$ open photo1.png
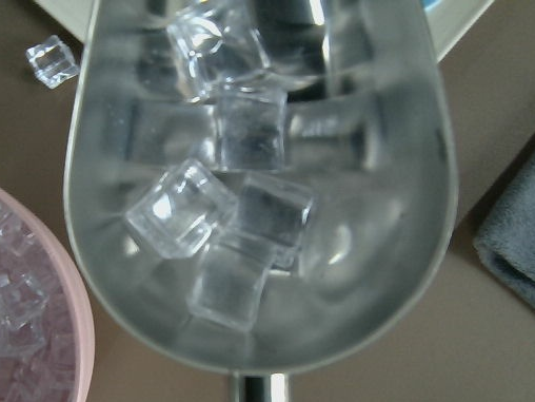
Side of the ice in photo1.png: left.
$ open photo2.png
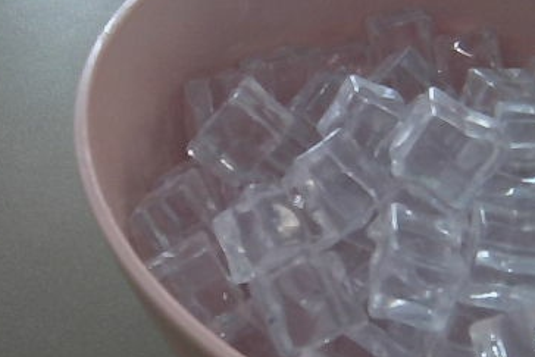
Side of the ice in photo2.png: right.
